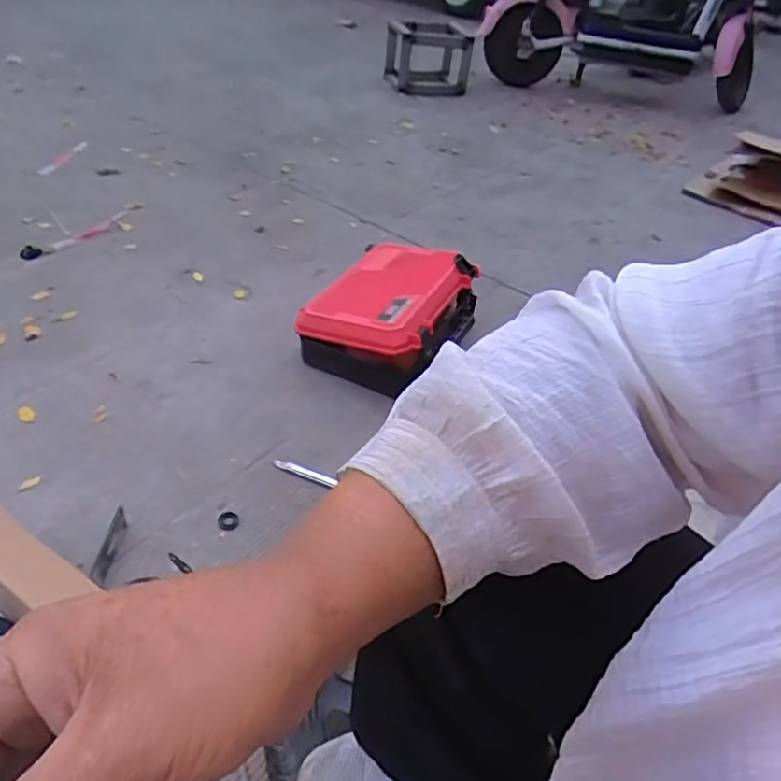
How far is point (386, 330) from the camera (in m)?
1.163
